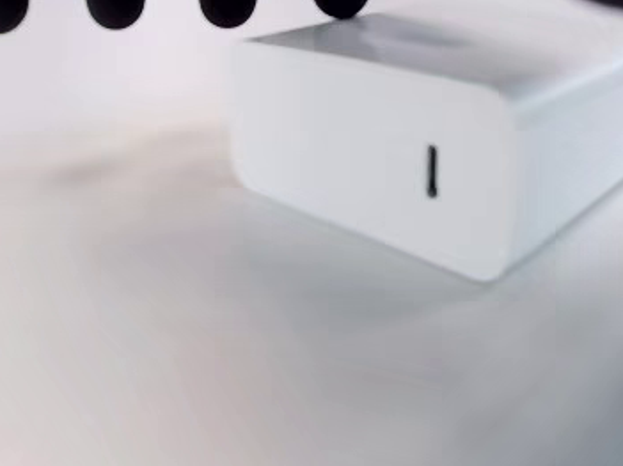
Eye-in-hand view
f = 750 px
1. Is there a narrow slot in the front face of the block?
Yes, a dark upright one.
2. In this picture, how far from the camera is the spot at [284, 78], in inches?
6.2
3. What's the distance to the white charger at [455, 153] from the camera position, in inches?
5.3
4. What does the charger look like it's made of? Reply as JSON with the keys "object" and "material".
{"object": "charger", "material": "plastic"}
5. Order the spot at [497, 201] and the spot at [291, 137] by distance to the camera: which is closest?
spot at [497, 201]
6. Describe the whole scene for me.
A white, blocky charger with rounded corners sits on a pale, blurry surface, toward the upper right of the view. It has a small dark port on its front face, and its top looks greyish and shiny. A row of dark rounded tips, probably part of the gripper, pokes in along the top edge.
